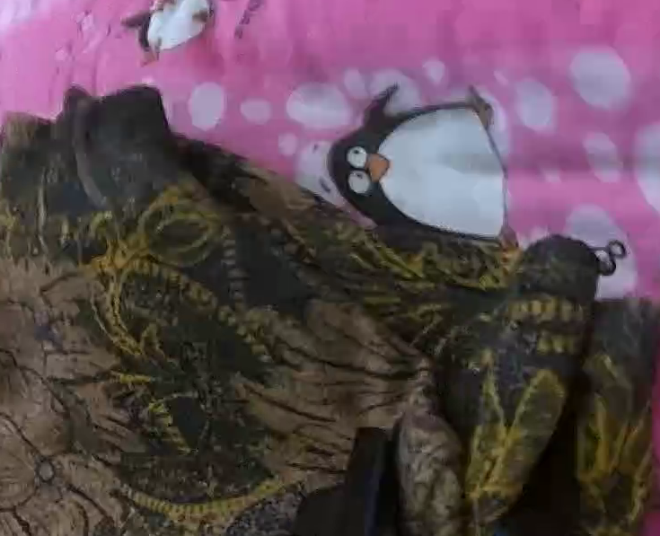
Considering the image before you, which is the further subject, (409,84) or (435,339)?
(409,84)

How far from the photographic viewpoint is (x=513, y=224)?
0.13 meters

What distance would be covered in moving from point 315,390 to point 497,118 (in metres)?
0.08

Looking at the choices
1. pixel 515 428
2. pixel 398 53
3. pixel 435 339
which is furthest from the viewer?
pixel 398 53

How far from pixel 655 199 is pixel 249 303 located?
9.6 cm

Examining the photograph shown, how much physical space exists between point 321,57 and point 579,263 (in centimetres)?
9.3

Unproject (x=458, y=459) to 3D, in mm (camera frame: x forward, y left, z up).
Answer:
(92, -22, -34)

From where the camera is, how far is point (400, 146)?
0.14 meters

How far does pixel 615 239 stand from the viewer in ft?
0.37

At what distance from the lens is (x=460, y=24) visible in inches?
4.94

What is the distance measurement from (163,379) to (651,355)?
0.360 feet

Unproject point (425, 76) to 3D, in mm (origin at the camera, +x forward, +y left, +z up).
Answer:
(135, -23, 50)

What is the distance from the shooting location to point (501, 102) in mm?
124

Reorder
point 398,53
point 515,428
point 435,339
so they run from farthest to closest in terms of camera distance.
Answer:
point 398,53
point 435,339
point 515,428

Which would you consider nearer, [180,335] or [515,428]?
[515,428]

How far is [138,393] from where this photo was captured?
0.13 meters

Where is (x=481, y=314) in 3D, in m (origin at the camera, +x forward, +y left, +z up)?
(0.109, -0.031, -0.010)

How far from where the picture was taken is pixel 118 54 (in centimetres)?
18.7

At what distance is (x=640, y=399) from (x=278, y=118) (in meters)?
0.12

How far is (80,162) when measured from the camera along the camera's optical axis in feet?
0.48

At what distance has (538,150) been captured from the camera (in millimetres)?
123

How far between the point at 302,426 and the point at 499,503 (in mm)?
50

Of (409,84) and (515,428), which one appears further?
(409,84)
